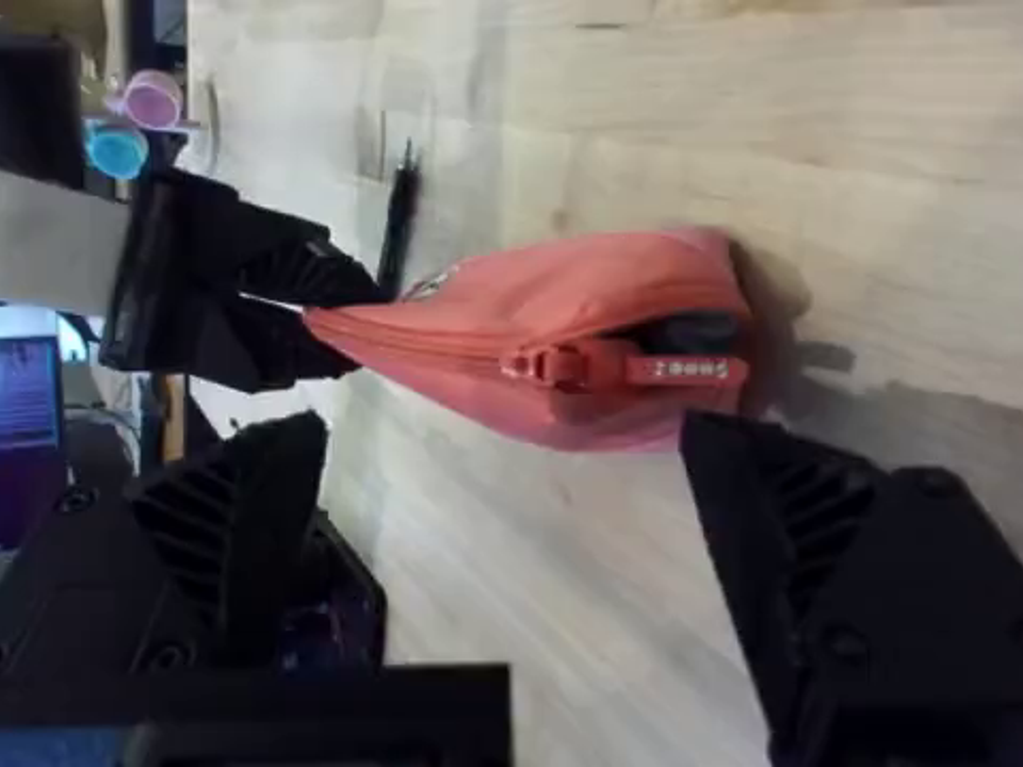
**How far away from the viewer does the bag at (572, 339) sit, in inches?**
9.3 inches

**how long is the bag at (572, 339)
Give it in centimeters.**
13.4 centimeters

